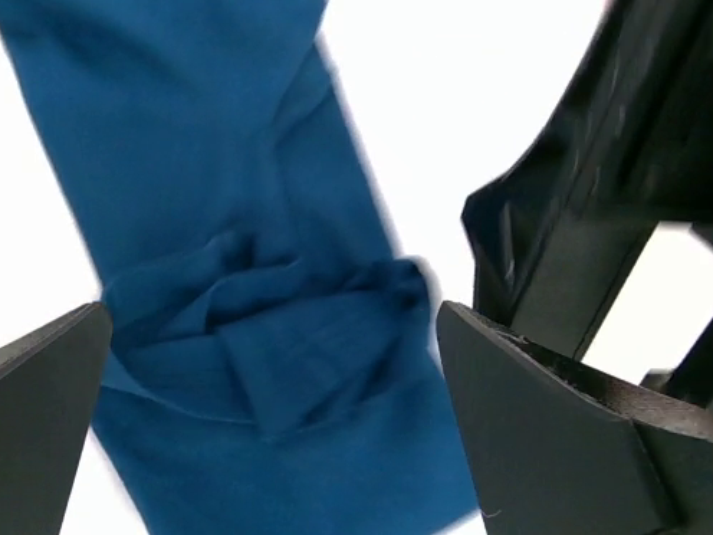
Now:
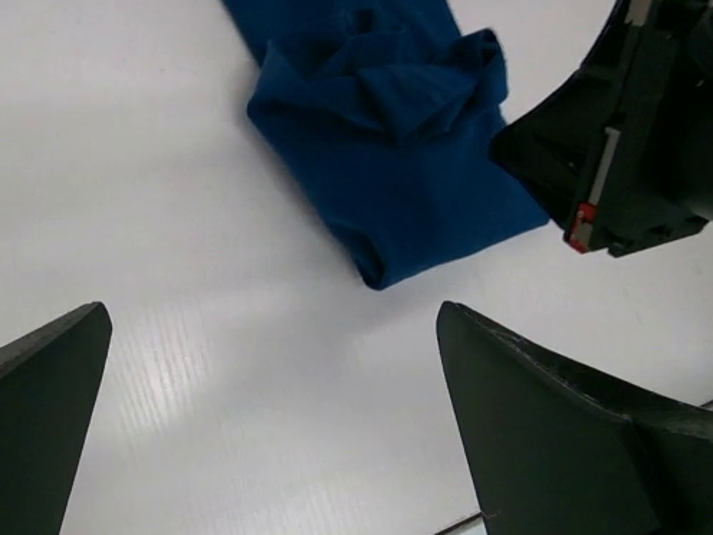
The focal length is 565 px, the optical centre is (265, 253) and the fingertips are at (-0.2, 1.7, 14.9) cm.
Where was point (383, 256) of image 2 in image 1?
out of view
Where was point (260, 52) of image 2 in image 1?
[108, 288]
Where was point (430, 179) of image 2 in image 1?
[317, 479]
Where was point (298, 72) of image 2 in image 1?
[138, 333]
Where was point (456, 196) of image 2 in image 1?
[352, 498]
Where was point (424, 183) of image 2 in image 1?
[307, 486]
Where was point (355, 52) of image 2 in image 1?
[222, 300]
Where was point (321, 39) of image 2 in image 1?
[177, 283]
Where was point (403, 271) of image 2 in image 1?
out of view
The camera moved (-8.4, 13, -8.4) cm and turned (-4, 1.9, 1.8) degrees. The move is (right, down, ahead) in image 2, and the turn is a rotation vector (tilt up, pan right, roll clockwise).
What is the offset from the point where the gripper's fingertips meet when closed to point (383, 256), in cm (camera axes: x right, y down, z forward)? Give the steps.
Same point in image 1: out of view, so can't triangulate
Depth ≈ 32.3 cm
Right of the camera = (x − centre x) × depth ÷ focal length = (383 − 265) × 32.3 ÷ 565 = 6.7 cm
Down from the camera = (y − centre y) × depth ÷ focal length = (256 − 253) × 32.3 ÷ 565 = 0.2 cm
Offset = (right, down, depth) − fingertips = (6.7, 0.2, 32.3) − (-0.2, 1.7, 14.9) = (6.9, -1.5, 17.4) cm
Would closing now pinch that exact spot? no
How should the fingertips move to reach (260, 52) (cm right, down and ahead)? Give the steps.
Same point in image 1: (108, 288)
Lens distortion: small
Without the rotation = (108, 288) rotated by (4, -1.9, -1.8) degrees = (89, 254)
Shift in y = 254 − 52 = 202 px
Pixels from centre = 254 − 253 = 1 px
Depth = (focal length × move down − pixels from centre × move ahead) ÷ shift = (565 × 13 − 1 × (-8.4)) ÷ 202 = (7345 − (-8.4)) ÷ 202 = 7353.4 ÷ 202 = 36.4 cm
Right of the camera = (x − centre x) × depth ÷ focal length = (260 − 265) × 36.4 ÷ 565 = -0.3 cm
Down from the camera = (y − centre y) × depth ÷ focal length = (52 − 253) × 36.4 ÷ 565 = -12.9 cm
Offset = (right, down, depth) − fingertips = (-0.3, -12.9, 36.4) − (-0.2, 1.7, 14.9) = (-0.1, -14.6, 21.5) cm
Would closing now pinch that exact spot? no
